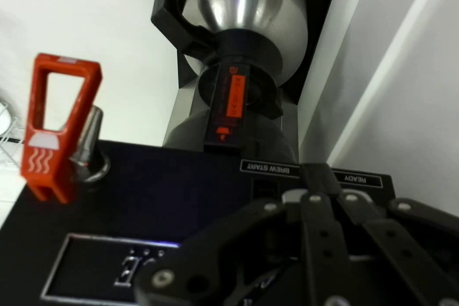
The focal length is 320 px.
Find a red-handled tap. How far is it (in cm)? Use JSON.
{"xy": [63, 131], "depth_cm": 13.9}
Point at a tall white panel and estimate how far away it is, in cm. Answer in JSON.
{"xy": [436, 101], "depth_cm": 27.8}
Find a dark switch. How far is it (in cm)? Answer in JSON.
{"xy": [265, 189], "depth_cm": 18.9}
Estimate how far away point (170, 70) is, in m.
0.582
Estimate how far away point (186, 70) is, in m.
0.538
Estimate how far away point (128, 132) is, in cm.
73.4
